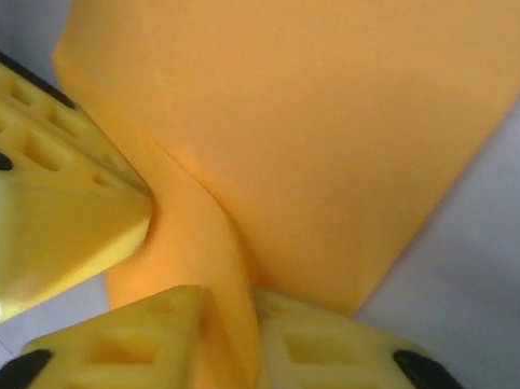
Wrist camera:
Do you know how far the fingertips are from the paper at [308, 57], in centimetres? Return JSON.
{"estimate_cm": 5.6}
